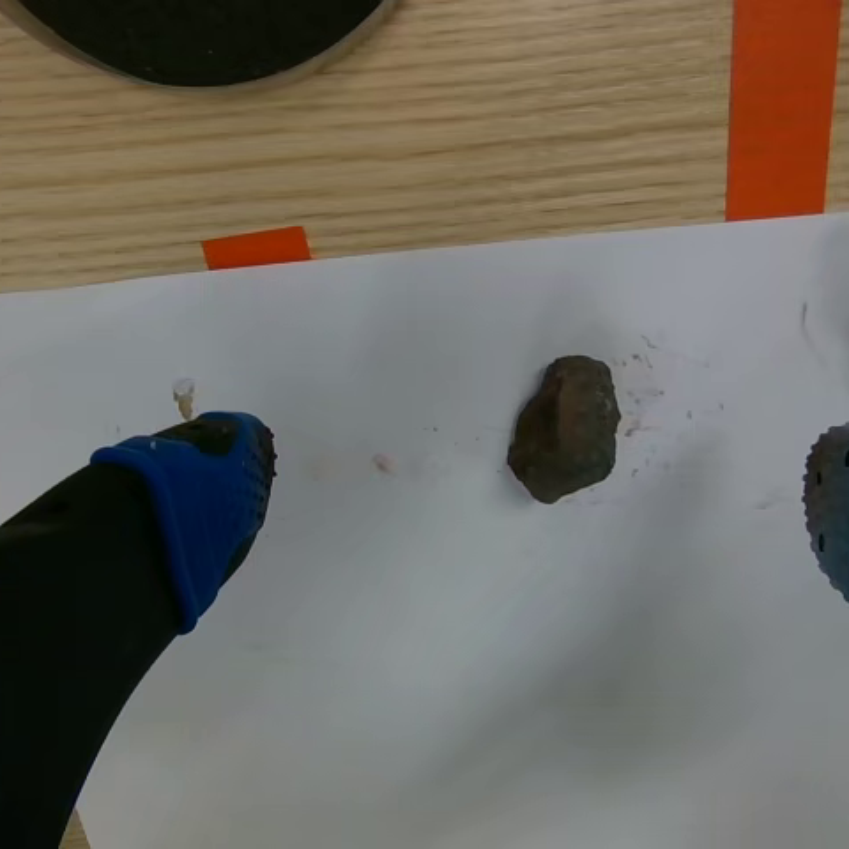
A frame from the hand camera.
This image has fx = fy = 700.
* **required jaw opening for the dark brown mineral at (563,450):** 0.8 inches.
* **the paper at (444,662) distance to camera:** 6.7 inches.
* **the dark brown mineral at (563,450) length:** 1.2 inches.
